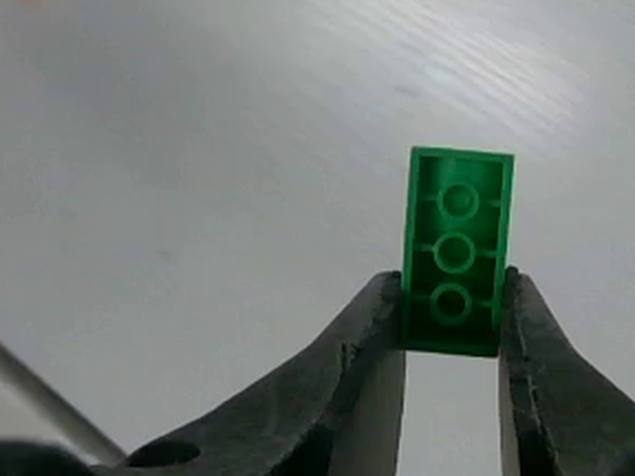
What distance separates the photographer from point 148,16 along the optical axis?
35.0 cm

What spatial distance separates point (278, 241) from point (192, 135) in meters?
0.054

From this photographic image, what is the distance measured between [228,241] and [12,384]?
16.7cm

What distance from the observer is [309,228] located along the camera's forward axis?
0.337 meters

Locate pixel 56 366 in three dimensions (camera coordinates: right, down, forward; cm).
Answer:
(-12.1, 6.0, 44.4)

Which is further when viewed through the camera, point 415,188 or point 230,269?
point 230,269

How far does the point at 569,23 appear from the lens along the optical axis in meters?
0.258

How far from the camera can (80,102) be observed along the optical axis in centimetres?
38.4

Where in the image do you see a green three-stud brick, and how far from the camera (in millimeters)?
(457, 243), 133 millimeters

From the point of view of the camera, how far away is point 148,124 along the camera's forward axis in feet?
1.202

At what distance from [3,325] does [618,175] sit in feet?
1.042

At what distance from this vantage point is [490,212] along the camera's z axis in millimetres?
131

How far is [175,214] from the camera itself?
373mm

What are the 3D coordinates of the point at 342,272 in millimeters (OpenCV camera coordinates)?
(10, 13, 335)

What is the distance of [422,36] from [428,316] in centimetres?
18.7

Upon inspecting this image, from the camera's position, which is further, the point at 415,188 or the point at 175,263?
the point at 175,263

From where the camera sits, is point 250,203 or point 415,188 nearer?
point 415,188

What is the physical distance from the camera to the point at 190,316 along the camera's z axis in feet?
1.265
